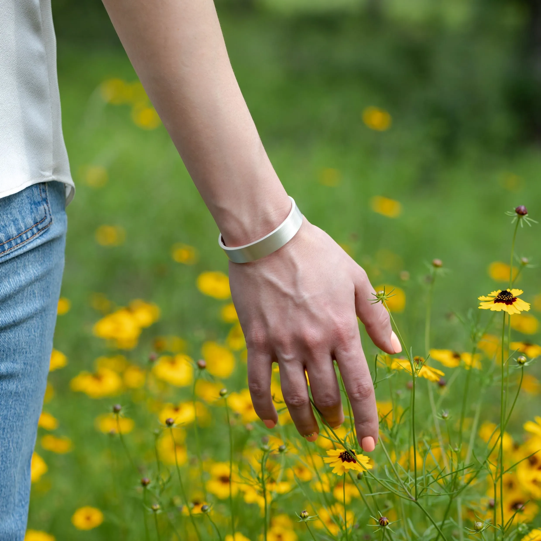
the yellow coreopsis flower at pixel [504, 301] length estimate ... 3.8 centimetres
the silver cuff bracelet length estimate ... 5.6 centimetres
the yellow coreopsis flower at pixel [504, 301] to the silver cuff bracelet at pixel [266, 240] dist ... 19.7 centimetres
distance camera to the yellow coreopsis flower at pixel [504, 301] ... 66.8 centimetres
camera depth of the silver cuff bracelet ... 60.0 centimetres
